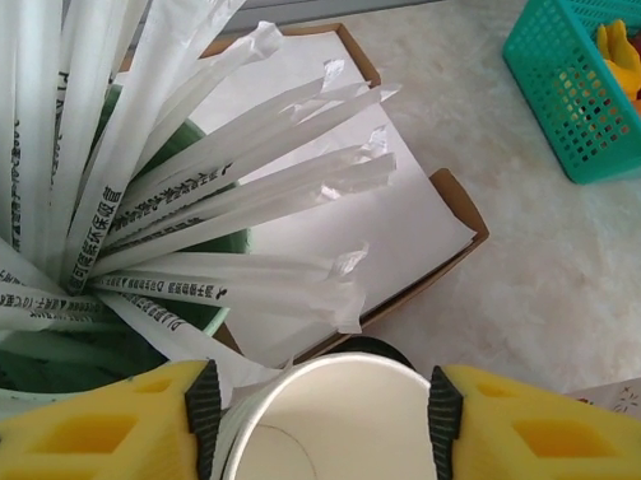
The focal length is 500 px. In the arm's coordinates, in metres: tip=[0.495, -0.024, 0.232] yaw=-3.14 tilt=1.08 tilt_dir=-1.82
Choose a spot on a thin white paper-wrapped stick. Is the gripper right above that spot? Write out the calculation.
Thin white paper-wrapped stick: pixel (365, 176)
Spot straight below the gripper: (236, 431)
Offset right in the picture ≈ 0.014 m
Offset up in the picture ≈ 0.057 m
Picture right, in the arm's axes = (cos(yaw), sin(yaw)) = (cos(-3.14), sin(-3.14)) = (-1.000, -0.002)
Picture up, in the arm's axes = (-sin(yaw), cos(yaw)) = (0.002, -1.000)
Move = offset right × picture right + offset up × picture up = 0.014 × (-1.000, -0.002) + 0.057 × (0.002, -1.000) = (-0.014, -0.057) m
Goal = tip + move = (0.495, -0.024) + (-0.014, -0.057) = (0.481, -0.081) m
Length of the move = √((-0.014)² + (-0.057)²) = 0.059 m
Lined up (within 0.02 m)? 0.059 ≥ 0.02, so no
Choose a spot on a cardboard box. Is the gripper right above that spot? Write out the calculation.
Cardboard box: pixel (455, 197)
Spot straight below the gripper: (236, 431)
Offset right in the picture ≈ 0.181 m
Offset up in the picture ≈ 0.188 m
Picture right, in the arm's axes = (cos(yaw), sin(yaw)) = (cos(-3.14), sin(-3.14)) = (-1.000, -0.002)
Picture up, in the arm's axes = (-sin(yaw), cos(yaw)) = (0.002, -1.000)
Move = offset right × picture right + offset up × picture up = 0.181 × (-1.000, -0.002) + 0.188 × (0.002, -1.000) = (-0.181, -0.188) m
Goal = tip + move = (0.495, -0.024) + (-0.181, -0.188) = (0.314, -0.212) m
Length of the move = √((-0.181)² + (-0.188)²) = 0.261 m
Lined up (within 0.02 m)? 0.261 ≥ 0.02, so no
